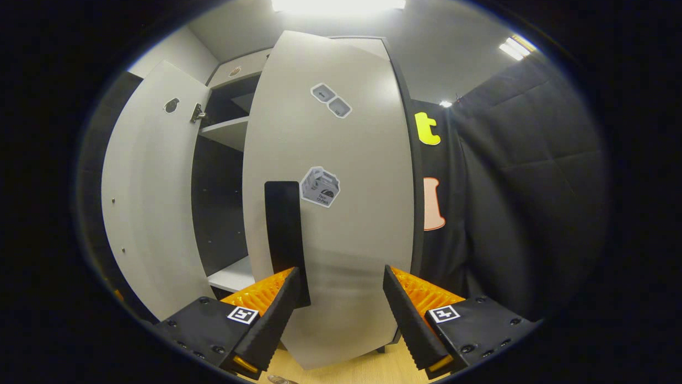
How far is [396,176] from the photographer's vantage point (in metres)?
0.300

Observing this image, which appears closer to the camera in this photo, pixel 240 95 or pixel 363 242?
pixel 363 242

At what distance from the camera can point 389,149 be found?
0.986 ft

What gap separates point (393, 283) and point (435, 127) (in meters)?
1.173

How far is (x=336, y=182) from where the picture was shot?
0.970 ft

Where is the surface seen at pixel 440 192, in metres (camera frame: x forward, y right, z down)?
(0.876, 0.560, 0.004)

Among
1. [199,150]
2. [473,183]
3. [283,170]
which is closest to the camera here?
[283,170]

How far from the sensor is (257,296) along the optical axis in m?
0.089

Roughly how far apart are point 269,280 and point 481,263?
1.071 metres

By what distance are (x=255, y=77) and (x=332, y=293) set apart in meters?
0.633

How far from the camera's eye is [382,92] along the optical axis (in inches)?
12.00

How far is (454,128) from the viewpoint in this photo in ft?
3.044

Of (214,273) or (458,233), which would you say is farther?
(458,233)

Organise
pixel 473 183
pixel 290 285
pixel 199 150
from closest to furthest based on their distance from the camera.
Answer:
pixel 290 285 < pixel 199 150 < pixel 473 183

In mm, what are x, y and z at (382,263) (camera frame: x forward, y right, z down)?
(296, 77, 151)

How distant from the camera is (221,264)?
1.360 feet

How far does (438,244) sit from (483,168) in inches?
21.89

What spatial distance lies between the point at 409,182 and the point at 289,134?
0.240 metres

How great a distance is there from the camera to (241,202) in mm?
589

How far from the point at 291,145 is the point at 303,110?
87 millimetres

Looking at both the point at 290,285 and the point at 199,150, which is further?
the point at 199,150

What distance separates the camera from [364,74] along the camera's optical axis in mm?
307

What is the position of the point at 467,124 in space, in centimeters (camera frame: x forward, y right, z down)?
(80.4, 79.0, -47.7)
